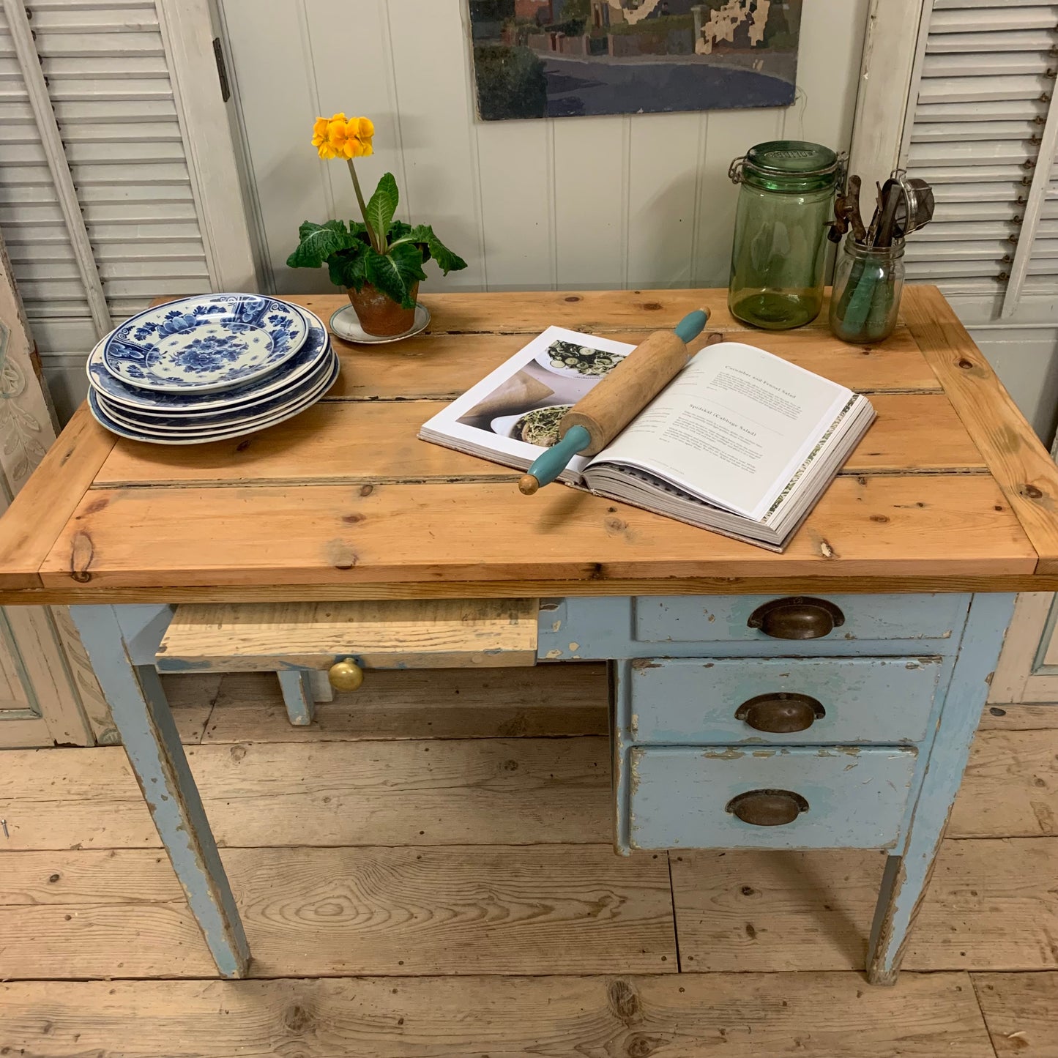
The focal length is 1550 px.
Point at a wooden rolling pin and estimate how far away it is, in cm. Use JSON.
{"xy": [616, 400], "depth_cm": 149.6}
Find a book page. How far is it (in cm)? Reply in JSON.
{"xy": [731, 427], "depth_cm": 150.6}
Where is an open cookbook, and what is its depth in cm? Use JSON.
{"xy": [682, 438], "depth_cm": 148.3}
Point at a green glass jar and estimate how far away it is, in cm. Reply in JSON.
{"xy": [781, 233], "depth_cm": 169.5}
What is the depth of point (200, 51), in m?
1.682
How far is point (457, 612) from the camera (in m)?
1.440
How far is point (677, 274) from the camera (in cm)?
189.5
